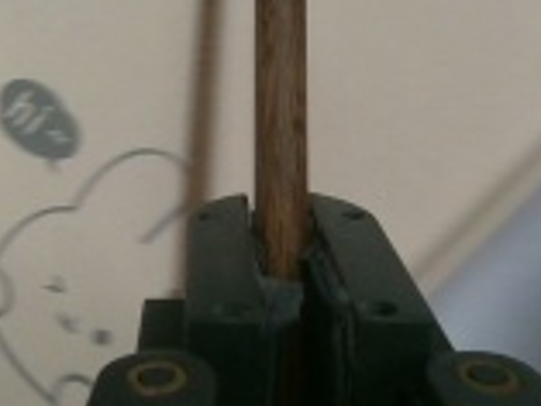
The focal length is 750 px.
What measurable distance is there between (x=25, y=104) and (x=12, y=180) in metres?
0.024

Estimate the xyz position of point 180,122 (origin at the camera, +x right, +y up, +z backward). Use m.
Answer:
(-0.027, 0.024, -0.219)

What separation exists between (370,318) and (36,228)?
6.17 inches

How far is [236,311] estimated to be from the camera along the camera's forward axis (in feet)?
0.264

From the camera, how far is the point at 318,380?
0.085 meters

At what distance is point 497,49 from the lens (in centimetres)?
21.9

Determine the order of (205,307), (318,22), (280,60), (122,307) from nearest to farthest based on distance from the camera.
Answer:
(205,307) < (280,60) < (122,307) < (318,22)

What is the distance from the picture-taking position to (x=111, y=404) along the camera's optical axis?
0.220ft

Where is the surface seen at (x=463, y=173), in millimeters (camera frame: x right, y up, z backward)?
(52, 8, -209)

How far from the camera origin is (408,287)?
0.279ft

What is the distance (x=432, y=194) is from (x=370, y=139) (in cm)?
2.3

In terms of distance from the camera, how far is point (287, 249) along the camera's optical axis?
0.098 metres

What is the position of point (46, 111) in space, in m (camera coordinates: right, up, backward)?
(-0.068, 0.028, -0.223)

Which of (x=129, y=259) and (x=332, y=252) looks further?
(x=129, y=259)

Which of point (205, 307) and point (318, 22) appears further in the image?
point (318, 22)

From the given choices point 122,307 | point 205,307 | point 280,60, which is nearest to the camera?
point 205,307

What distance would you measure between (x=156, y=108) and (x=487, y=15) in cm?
9.9

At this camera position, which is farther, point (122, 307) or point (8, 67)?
point (8, 67)

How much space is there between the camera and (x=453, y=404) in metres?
0.068

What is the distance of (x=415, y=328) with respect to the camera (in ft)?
0.255

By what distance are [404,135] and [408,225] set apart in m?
0.026

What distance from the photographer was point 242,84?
0.222m

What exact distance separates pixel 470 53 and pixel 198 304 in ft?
0.531
